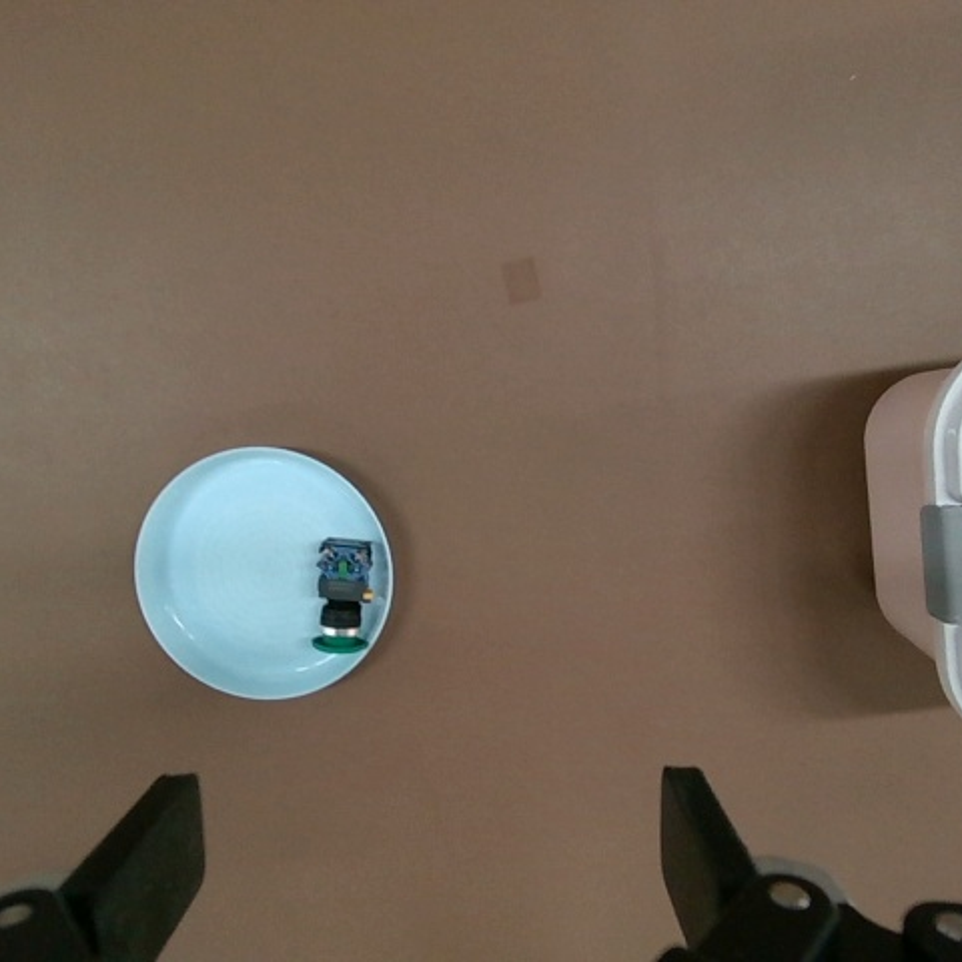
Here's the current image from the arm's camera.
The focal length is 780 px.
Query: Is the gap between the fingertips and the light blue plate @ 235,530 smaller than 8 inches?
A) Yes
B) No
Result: B)
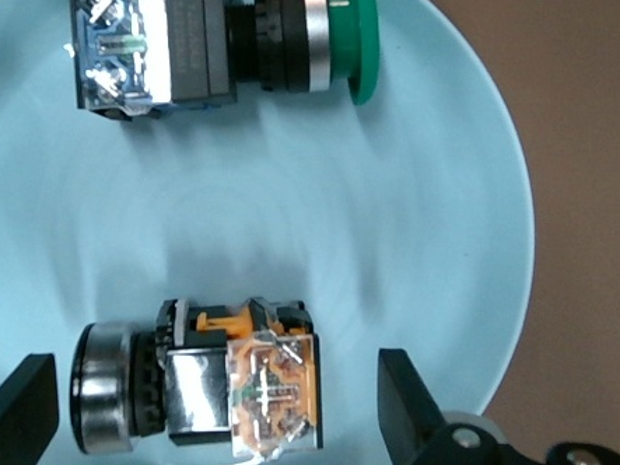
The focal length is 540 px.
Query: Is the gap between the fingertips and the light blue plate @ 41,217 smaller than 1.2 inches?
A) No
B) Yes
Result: A)
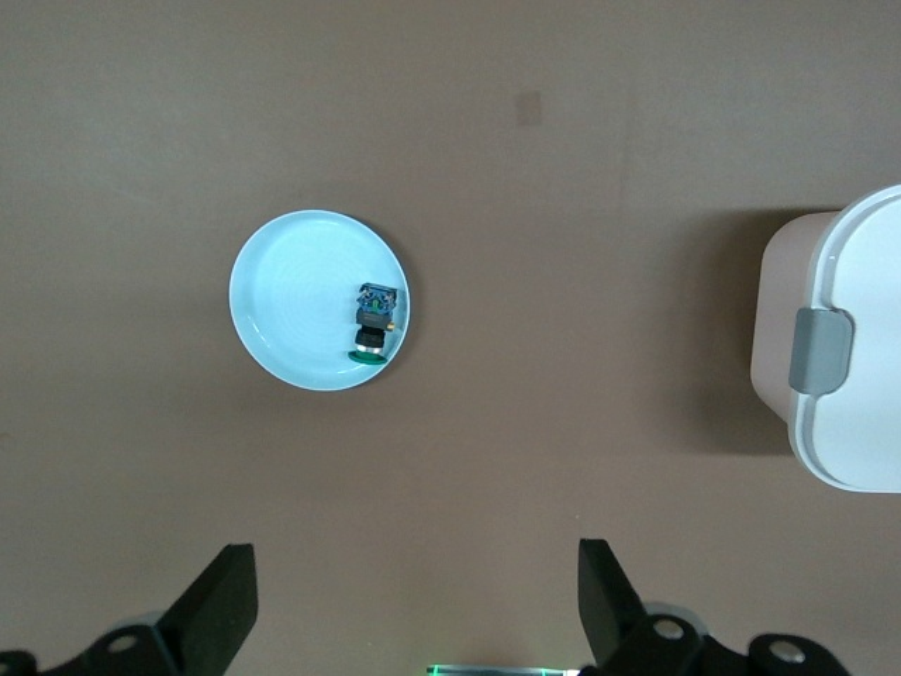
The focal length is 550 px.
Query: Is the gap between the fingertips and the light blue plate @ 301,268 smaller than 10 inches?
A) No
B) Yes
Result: A)
